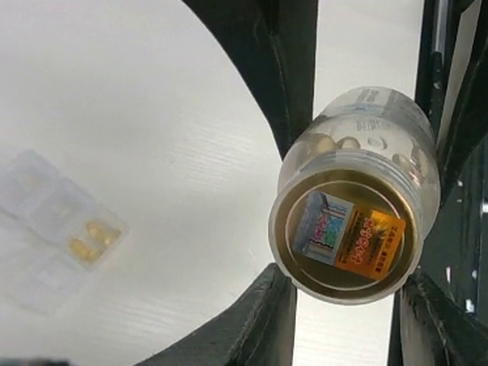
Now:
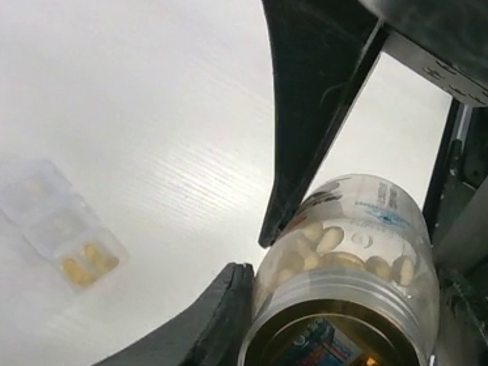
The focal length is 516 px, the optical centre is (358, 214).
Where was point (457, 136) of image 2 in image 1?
[435, 48]
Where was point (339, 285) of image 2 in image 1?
moved
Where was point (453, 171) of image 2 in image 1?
[437, 84]
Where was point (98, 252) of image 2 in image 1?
[100, 229]
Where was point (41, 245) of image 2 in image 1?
[44, 231]
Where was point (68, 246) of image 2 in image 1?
[70, 228]
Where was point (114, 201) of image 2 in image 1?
[103, 179]
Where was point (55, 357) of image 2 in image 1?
[81, 329]
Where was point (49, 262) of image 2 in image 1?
[55, 245]
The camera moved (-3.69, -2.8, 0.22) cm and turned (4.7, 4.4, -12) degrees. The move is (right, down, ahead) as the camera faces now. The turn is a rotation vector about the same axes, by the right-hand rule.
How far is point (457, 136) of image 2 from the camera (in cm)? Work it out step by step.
Match in image 1: (435, 48)
Lens distortion: small
Without the rotation = (435, 48) rotated by (-4.7, -4.4, 12) degrees = (421, 110)
Disparity in x = 421 - 457 = -36 px
Pixels from centre = 421 - 358 = 63 px
Depth = (focal length × move right - pixels from centre × move ahead) / disparity = (516 × (-3.69) - 63 × 0.22) / (-36) = (-1904.04 - 13.86) / (-36) = -1917.9 / (-36) = 53.3 cm
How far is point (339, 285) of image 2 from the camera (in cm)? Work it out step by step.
Match in image 1: it moved, so can't triangulate
Depth ≈ 10.7 cm
